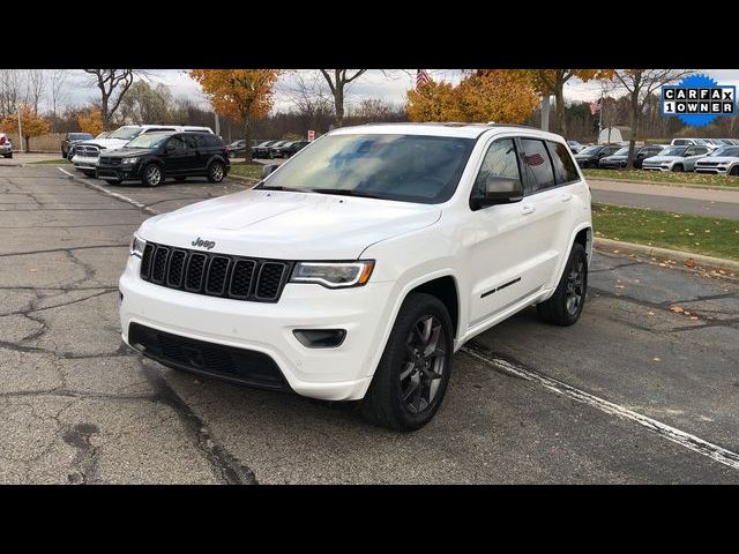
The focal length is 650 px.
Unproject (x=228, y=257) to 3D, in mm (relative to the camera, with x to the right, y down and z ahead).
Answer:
(-752, -101, 3439)

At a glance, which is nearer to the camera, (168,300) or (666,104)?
(168,300)

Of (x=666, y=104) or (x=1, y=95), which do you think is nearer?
(x=666, y=104)

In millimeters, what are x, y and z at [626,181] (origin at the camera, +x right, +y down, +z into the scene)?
(9952, -3690, 25047)

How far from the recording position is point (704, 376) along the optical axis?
5.01 m

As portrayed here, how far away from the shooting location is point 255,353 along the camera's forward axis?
3316 millimetres

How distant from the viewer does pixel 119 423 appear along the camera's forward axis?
149 inches

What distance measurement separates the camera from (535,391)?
454cm

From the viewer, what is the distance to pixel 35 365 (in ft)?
15.1

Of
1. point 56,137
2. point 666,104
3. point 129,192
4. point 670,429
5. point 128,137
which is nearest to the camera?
point 670,429

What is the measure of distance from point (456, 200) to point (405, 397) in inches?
53.0

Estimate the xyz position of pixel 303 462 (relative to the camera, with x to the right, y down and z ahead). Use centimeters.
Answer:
(-35, 98, 344)

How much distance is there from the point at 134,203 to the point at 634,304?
1149 centimetres

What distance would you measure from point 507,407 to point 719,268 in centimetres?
619

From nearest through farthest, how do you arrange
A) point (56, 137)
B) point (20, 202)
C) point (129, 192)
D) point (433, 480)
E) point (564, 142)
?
1. point (433, 480)
2. point (564, 142)
3. point (20, 202)
4. point (129, 192)
5. point (56, 137)

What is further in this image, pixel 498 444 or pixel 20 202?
pixel 20 202

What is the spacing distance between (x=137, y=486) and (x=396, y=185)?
98.0 inches

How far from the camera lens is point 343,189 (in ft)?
14.8

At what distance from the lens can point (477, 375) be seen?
4.80 m

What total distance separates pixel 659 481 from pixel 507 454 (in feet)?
2.58

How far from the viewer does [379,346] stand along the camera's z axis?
11.3 feet

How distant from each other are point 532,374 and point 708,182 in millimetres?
22530

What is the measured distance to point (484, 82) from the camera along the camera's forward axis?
28.4 meters
